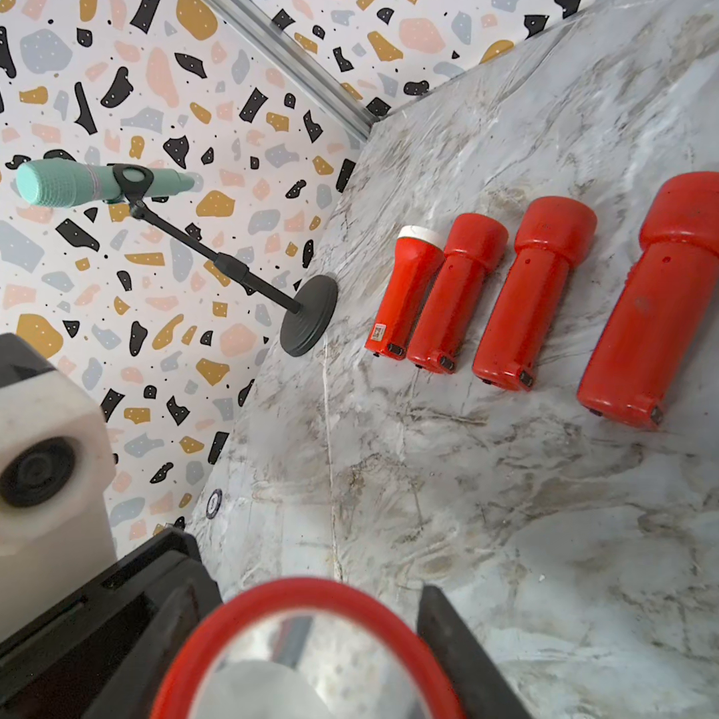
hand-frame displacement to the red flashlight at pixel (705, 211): Right: 192 mm, up: 49 mm, forward: 163 mm.
